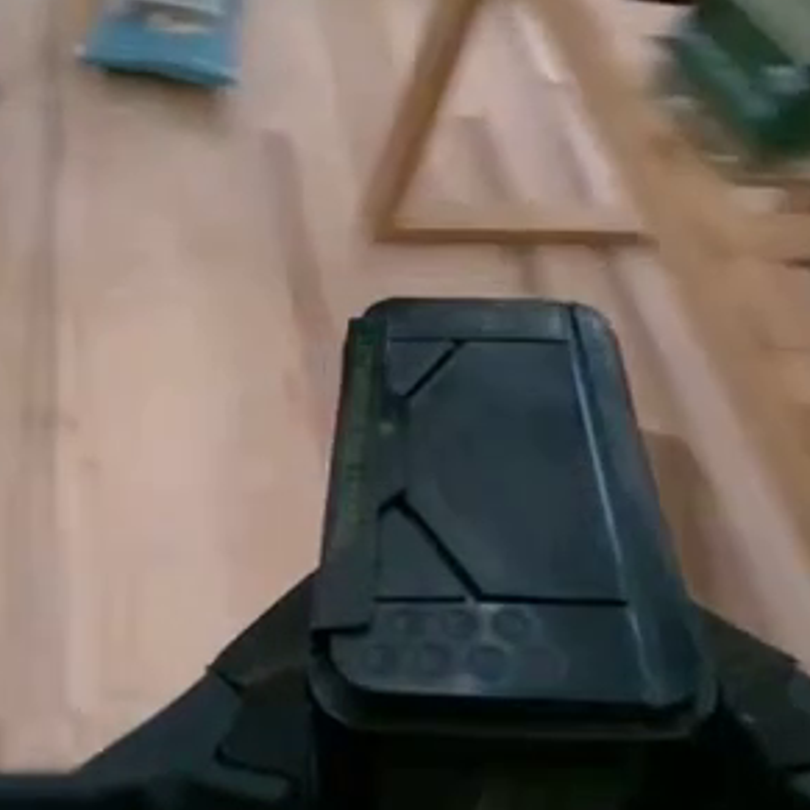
the black lid how wide
A: 0.03 m
B: 0.02 m
A
Tell me how far into the scene the blue packet sits, measured from the camera.
A: 0.44 m
B: 0.87 m
A
Need depth of the black lid from the camera.
A: 0.16 m
B: 0.08 m
B
